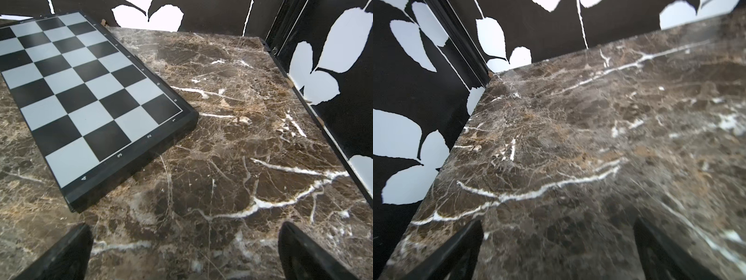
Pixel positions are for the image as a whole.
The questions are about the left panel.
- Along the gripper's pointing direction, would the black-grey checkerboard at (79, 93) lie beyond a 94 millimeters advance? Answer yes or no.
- yes
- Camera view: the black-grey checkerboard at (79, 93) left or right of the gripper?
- left
